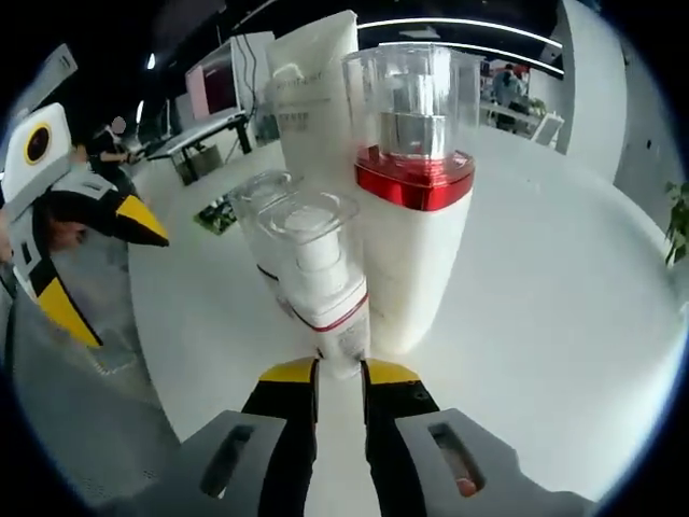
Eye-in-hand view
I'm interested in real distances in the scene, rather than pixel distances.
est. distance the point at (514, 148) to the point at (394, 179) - 28.5 inches
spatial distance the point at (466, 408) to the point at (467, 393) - 0.4 inches
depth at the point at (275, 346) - 6.5 inches
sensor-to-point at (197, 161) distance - 57.4 inches
